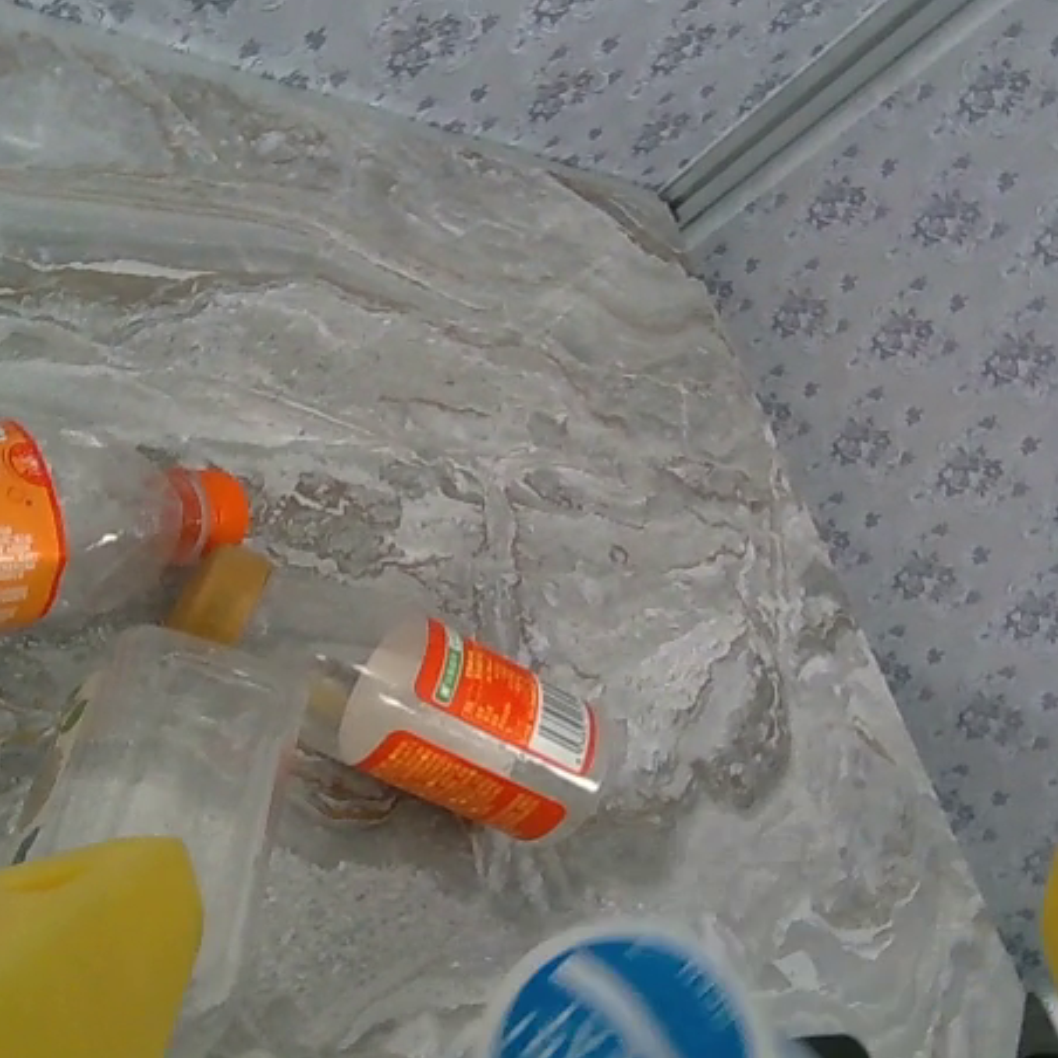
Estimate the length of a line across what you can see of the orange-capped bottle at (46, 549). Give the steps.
True size ≈ 5.3 cm
Edges: (46, 427), (46, 616)
Apparent size = 616 − 427 = 189 px
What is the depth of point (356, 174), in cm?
46.9
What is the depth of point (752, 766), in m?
0.51
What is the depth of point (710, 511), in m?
0.58
